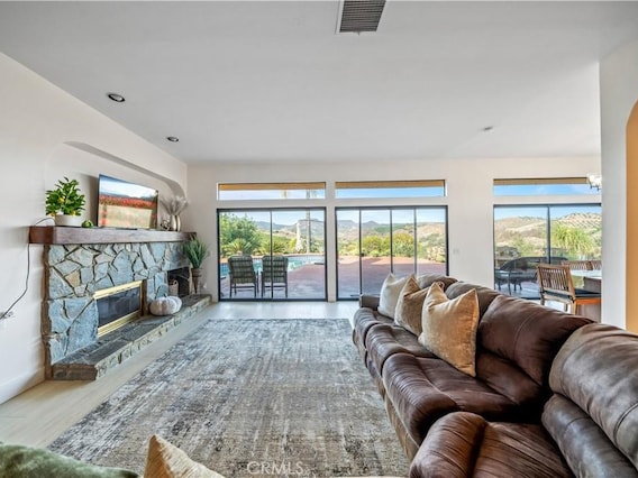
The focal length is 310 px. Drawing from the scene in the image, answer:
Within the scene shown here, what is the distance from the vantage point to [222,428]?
6.96 ft

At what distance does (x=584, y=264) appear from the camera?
211 inches

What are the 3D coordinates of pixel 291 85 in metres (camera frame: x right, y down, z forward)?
(-0.28, -1.52, 3.04)

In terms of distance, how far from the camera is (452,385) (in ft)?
5.98

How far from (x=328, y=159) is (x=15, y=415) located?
5.36 m

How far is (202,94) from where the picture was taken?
3.16m

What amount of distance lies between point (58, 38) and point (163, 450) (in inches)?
119

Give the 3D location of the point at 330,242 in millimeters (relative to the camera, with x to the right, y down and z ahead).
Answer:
(230, 79, 6294)

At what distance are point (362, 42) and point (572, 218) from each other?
20.6 ft

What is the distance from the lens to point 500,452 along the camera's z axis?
126 cm

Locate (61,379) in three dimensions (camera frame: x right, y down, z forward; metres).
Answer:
(-2.46, 1.34, 2.82)

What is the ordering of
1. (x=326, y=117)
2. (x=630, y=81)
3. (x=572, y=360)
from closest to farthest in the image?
(x=572, y=360) → (x=630, y=81) → (x=326, y=117)

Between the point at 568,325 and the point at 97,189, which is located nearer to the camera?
the point at 568,325

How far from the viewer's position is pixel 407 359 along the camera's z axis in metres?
2.14

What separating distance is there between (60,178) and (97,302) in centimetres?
149

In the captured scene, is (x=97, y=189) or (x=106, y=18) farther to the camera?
(x=97, y=189)

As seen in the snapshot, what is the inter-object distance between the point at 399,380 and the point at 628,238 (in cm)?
234

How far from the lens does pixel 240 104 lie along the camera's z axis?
3414mm

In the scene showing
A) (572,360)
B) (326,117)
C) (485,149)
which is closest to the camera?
(572,360)

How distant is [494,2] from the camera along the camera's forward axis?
204cm

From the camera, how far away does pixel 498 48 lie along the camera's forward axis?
256 centimetres

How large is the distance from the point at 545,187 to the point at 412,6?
582cm

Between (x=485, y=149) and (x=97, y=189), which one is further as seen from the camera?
(x=485, y=149)
